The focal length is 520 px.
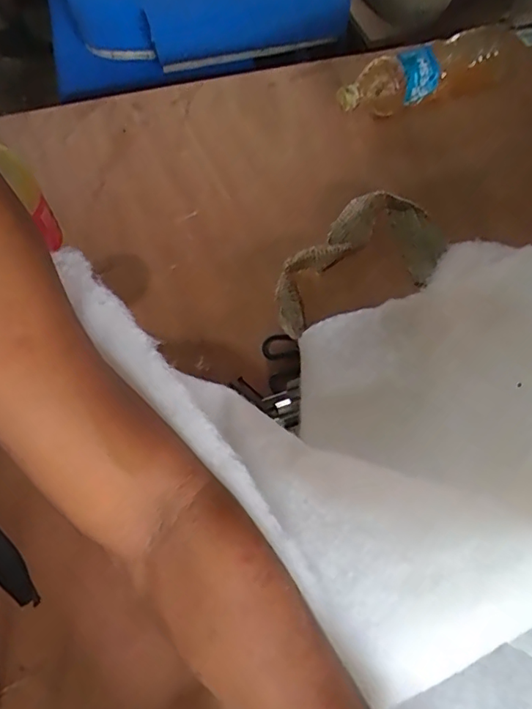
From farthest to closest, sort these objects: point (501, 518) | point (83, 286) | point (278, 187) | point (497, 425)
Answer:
point (278, 187) → point (497, 425) → point (501, 518) → point (83, 286)

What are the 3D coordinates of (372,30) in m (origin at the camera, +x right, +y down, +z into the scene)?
(0.219, -0.665, 1.067)

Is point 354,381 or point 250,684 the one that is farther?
point 354,381

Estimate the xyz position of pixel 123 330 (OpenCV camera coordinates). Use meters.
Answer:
(-0.083, -0.014, 0.304)

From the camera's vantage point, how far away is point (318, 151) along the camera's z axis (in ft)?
2.452

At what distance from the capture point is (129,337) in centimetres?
30.5

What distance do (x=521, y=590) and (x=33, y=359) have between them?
32.1 cm

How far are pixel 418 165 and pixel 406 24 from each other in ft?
1.389

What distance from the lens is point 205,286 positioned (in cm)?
65.9

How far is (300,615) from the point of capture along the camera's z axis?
12.51 inches

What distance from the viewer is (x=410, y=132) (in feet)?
2.626

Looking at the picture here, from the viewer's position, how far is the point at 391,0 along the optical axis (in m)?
1.035

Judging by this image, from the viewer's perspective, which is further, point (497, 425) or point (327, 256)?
point (327, 256)

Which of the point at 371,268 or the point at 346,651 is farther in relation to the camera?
the point at 371,268

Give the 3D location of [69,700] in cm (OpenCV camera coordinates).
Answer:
(-16.8, 29.5, 44.4)

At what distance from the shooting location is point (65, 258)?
29.7 centimetres

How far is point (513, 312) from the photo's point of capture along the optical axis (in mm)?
472

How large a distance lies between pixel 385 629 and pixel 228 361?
0.342 metres

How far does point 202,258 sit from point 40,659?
46.5cm

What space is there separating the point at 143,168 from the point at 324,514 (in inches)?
22.26

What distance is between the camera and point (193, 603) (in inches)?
11.96

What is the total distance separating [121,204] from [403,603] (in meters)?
0.594

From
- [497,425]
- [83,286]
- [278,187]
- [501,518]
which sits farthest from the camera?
[278,187]
